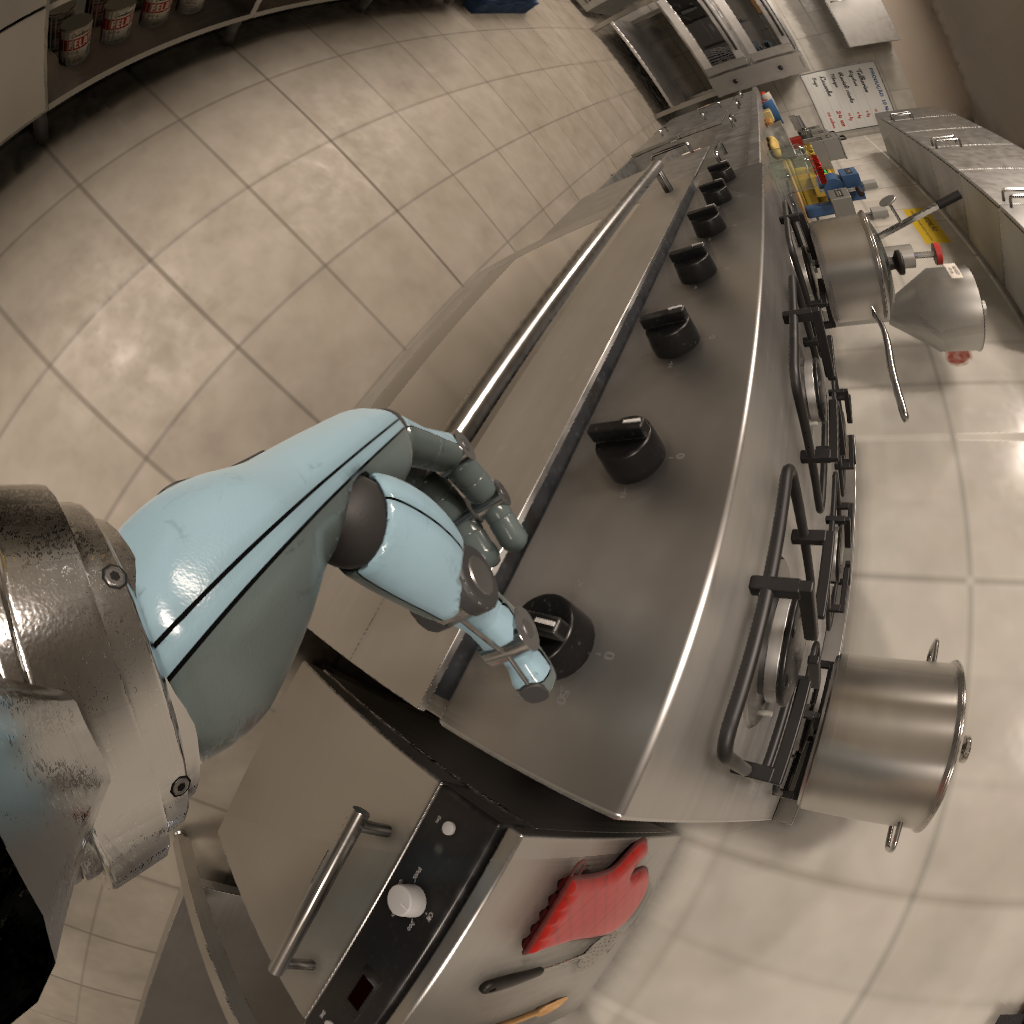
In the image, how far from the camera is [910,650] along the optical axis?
0.57m

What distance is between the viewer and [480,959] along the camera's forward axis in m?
0.30

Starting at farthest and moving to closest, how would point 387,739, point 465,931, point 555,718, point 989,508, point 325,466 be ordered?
point 989,508
point 387,739
point 465,931
point 555,718
point 325,466

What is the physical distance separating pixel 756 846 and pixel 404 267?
152.3 centimetres

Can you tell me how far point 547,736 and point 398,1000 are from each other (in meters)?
0.44

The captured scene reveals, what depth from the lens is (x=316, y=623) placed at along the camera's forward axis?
379mm

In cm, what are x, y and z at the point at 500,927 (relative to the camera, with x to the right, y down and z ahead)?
(-1.2, 43.5, 31.8)

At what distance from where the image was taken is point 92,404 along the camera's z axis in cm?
55.2

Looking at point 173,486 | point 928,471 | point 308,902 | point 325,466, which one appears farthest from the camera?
point 928,471

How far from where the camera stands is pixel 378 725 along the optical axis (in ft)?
1.86

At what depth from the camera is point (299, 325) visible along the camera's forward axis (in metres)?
0.85

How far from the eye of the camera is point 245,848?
20.62 inches

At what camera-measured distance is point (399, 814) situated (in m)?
0.42

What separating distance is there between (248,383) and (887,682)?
1.19 metres

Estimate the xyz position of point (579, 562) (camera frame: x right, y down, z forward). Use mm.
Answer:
(39, 29, 253)

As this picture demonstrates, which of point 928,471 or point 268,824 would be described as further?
point 928,471

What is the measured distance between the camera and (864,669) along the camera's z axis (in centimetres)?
41.8

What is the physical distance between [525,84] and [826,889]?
2774 mm

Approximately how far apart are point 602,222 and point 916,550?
0.89 meters

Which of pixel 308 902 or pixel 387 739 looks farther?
pixel 387 739

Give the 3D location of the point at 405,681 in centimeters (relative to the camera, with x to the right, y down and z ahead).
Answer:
(-6.7, 10.6, 25.7)

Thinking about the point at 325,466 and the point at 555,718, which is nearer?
the point at 325,466

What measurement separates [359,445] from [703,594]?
163 millimetres
